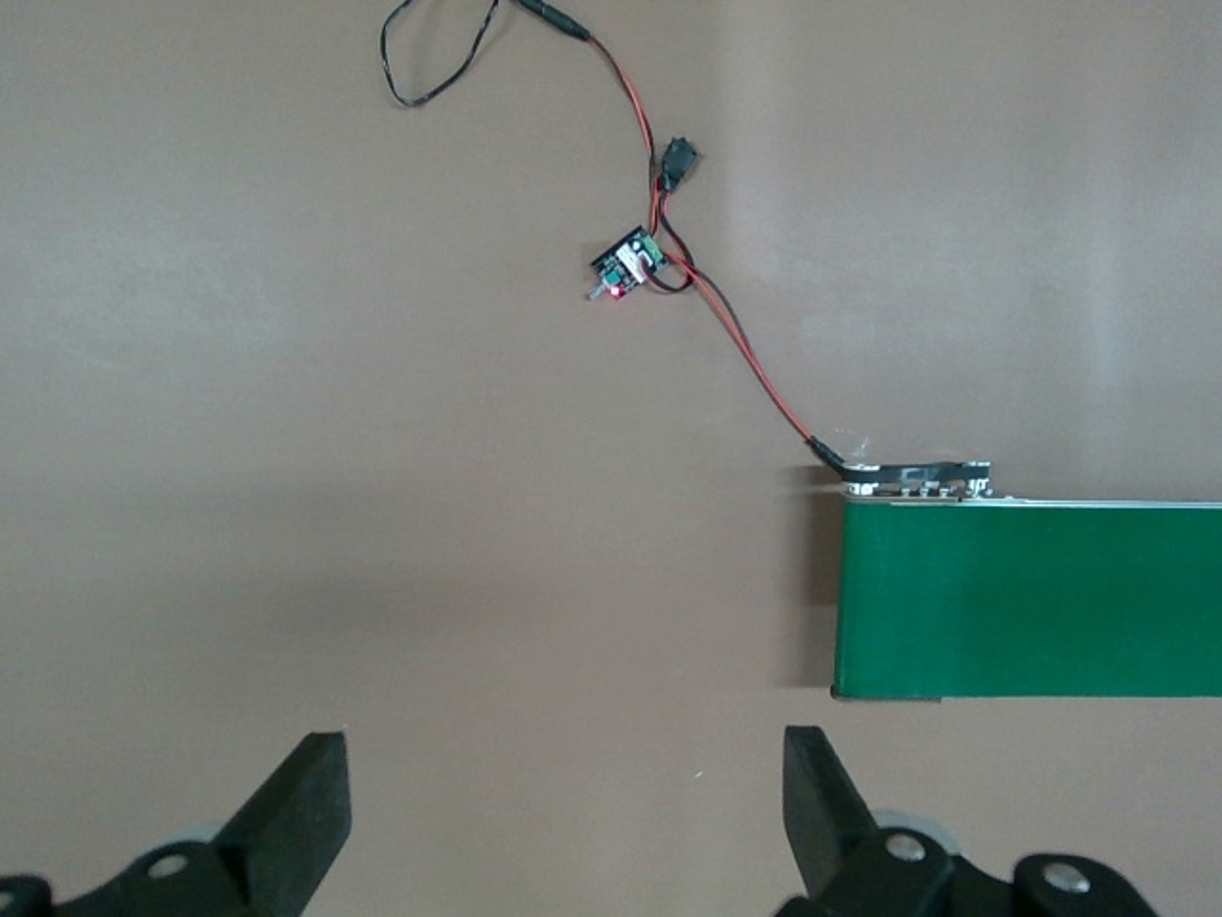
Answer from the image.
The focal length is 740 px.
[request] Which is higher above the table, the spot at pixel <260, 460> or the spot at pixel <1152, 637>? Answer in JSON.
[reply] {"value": "spot at pixel <1152, 637>"}
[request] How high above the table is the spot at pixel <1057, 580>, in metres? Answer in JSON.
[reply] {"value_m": 0.070}
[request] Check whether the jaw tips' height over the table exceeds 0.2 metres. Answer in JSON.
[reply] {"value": true}
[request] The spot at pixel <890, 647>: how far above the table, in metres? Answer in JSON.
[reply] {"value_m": 0.069}
